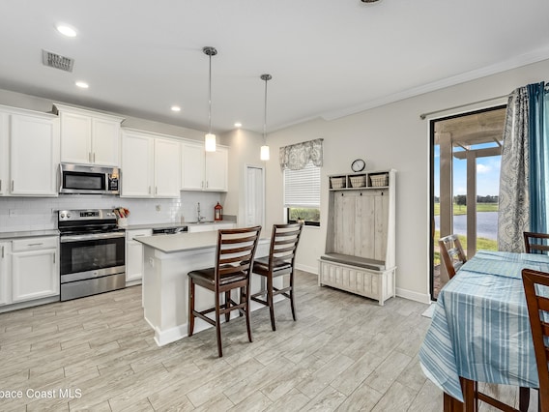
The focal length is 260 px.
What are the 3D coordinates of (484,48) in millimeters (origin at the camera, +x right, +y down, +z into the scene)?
(2009, -1509, 2623)

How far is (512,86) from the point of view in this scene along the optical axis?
9.49ft

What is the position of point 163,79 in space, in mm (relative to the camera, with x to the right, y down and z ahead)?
(-1365, -1550, 3155)

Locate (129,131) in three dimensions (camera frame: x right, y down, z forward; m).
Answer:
(-2.34, -1.20, 4.09)

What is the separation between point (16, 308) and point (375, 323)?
13.9 ft

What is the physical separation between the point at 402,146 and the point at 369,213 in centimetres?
101

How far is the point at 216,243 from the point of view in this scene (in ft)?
8.27

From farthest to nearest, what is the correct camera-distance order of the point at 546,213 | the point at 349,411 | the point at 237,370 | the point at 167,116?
the point at 167,116
the point at 546,213
the point at 237,370
the point at 349,411

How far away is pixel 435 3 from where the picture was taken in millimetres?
2011

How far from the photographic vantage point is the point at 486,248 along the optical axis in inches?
132

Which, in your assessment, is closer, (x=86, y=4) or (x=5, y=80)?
(x=86, y=4)

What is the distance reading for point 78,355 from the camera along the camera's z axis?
217cm

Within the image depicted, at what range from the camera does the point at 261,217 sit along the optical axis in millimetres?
5571

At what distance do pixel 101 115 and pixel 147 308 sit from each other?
113 inches

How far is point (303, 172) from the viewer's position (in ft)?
16.3

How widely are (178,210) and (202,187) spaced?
0.65 meters

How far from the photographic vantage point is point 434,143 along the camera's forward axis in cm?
355

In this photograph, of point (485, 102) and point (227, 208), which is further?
point (227, 208)

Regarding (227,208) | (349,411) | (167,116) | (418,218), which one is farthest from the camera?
(227,208)

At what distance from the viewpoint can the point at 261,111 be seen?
4337 mm

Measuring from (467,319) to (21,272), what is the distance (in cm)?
429

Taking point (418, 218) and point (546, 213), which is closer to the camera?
point (546, 213)

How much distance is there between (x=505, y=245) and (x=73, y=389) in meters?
3.99
